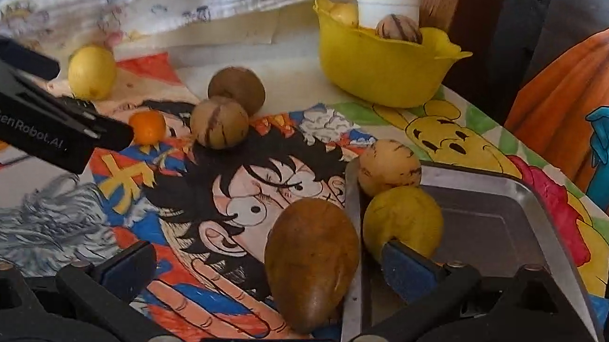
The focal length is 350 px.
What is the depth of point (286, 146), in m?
0.325
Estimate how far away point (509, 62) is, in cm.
58.4
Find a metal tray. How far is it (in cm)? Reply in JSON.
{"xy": [495, 211], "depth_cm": 27.1}
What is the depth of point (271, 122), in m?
0.355
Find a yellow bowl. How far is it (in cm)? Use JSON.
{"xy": [382, 70], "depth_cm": 37.7}
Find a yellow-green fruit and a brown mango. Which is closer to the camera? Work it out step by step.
Yellow-green fruit: pixel (403, 218), depth ≈ 19.5 cm
Brown mango: pixel (312, 263), depth ≈ 17.0 cm
Compare the depths: 17.0 < 19.5
Closer to the camera: brown mango
